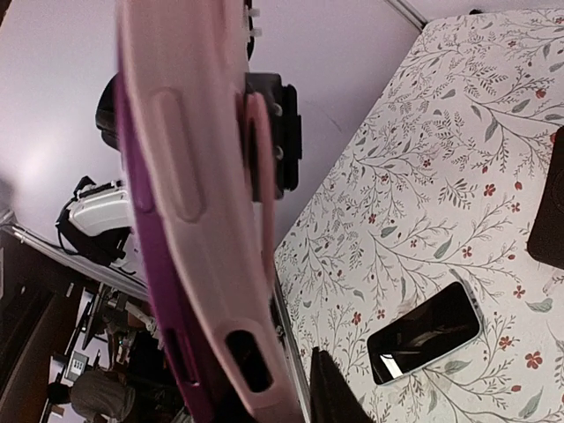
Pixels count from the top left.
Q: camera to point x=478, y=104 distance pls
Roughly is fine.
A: Approximately 35 cm.
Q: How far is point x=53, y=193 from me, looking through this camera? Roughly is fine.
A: Approximately 63 cm.
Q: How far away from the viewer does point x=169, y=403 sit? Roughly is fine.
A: Approximately 271 cm.
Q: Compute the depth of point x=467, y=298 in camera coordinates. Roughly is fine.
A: Approximately 26 cm.
